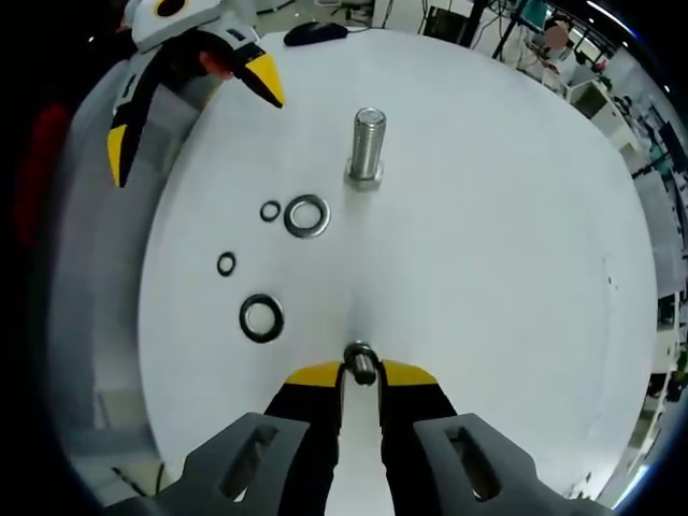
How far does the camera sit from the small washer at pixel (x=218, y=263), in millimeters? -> 159 millimeters
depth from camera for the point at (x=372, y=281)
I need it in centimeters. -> 16.0 centimeters
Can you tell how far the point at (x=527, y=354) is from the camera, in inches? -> 5.8 inches
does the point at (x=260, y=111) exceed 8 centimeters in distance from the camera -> yep
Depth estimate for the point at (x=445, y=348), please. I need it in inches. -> 5.9 inches
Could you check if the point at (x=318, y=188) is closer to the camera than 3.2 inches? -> nope
